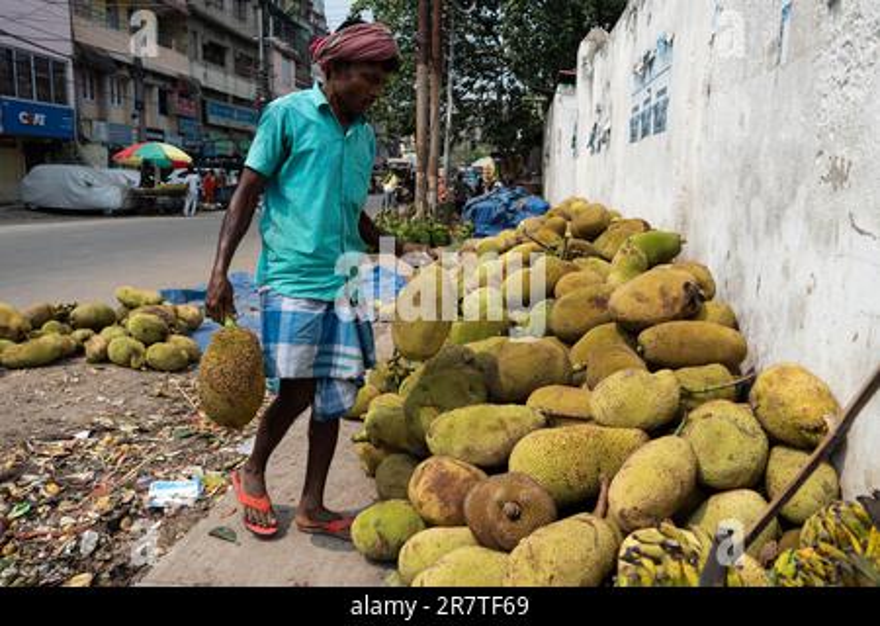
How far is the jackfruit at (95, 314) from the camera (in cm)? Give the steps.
Opposite edges: (69, 316), (116, 316)
Physical span ≈ 31.8 cm
Span in pixels = 116 - 69 = 47 px
Focal length ≈ 750 px
Distance = focal length * physical span / span in pixels = 750 * 31.8 / 47 = 507.4 cm
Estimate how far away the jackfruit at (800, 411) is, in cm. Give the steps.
Opposite edges: (754, 381), (829, 430)
Physical span ≈ 26.8 cm
Span in pixels = sqrt((829 - 754)^2 + (430 - 381)^2) = 90 px
Distance = focal length * physical span / span in pixels = 750 * 26.8 / 90 = 223.3 cm
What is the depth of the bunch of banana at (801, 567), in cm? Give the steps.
Opposite edges: (770, 570), (841, 571)
Physical span ≈ 16.2 cm
Span in pixels = sqrt((841 - 770)^2 + (571 - 570)^2) = 71 px
Distance = focal length * physical span / span in pixels = 750 * 16.2 / 71 = 171.1 cm
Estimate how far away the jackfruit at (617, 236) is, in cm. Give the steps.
Opposite edges: (598, 251), (641, 218)
Physical span ≈ 33.1 cm
Span in pixels = sqrt((641 - 598)^2 + (251 - 218)^2) = 54 px
Distance = focal length * physical span / span in pixels = 750 * 33.1 / 54 = 459.7 cm
